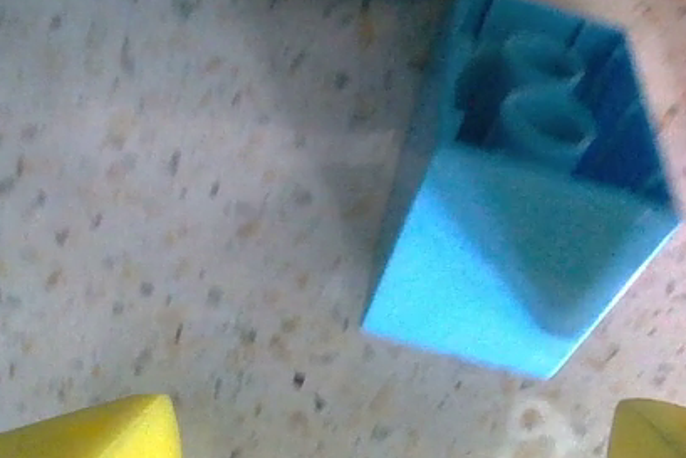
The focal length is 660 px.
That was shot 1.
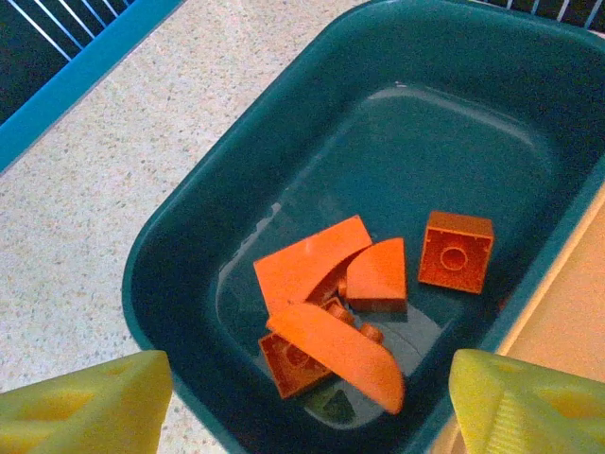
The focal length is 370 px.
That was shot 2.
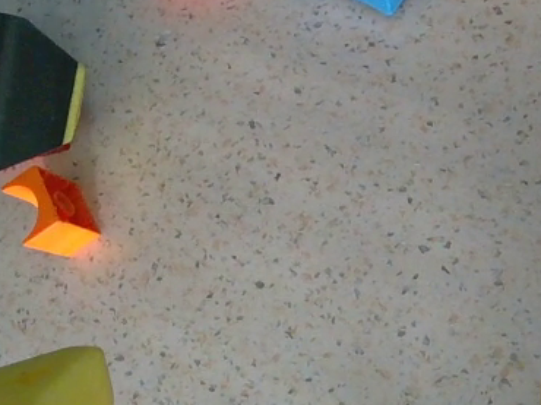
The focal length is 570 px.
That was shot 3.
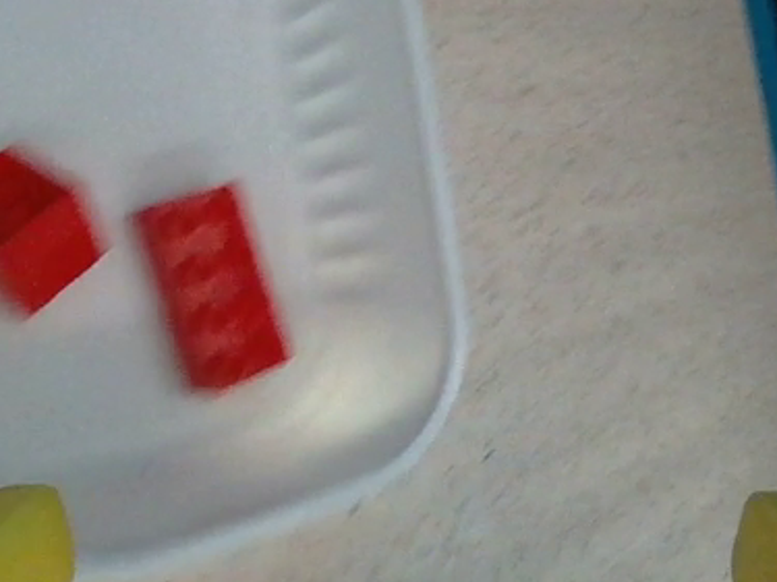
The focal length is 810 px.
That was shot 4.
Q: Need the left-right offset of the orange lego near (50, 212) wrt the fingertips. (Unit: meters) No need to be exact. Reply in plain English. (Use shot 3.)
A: Should be 0.12 metres to the left.
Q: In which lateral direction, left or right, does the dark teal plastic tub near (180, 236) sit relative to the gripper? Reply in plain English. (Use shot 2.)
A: Left, as far as I can tell.
